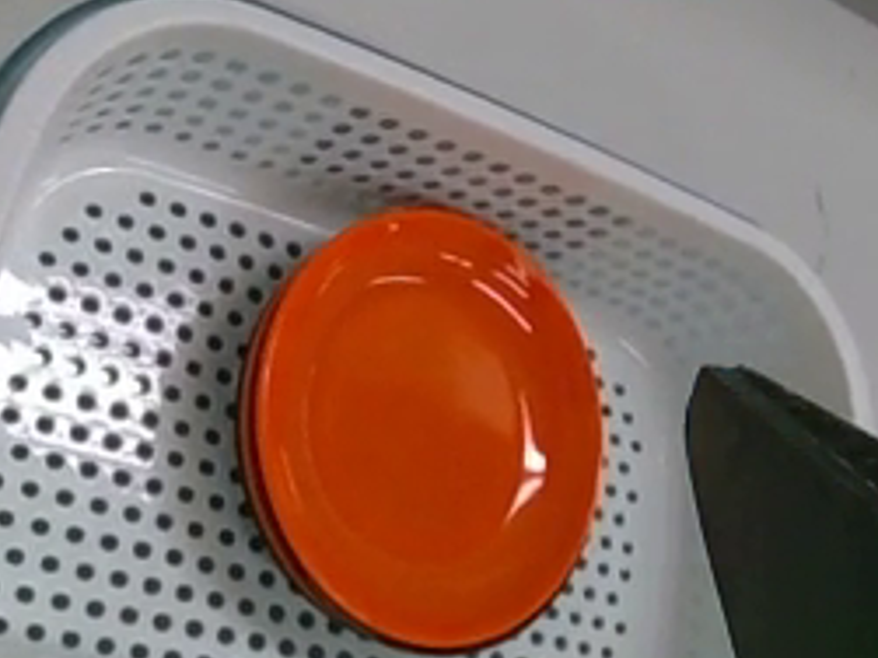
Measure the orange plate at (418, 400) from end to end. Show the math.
Real size ≈ 14.9 cm
Edge pixels: (423, 211), (423, 645)
Size in the image = 645 − 211 = 434 px
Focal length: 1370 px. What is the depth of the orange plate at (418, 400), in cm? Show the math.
Distance = focal length × real size / size in the image = 1370 × 14.9 / 434 = 47.0 cm
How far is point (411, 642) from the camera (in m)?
0.45
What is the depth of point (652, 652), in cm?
54.9
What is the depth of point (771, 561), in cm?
12.5
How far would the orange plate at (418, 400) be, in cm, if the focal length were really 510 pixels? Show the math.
Distance = focal length × real size / size in the image = 510 × 14.9 / 434 = 17.5 cm
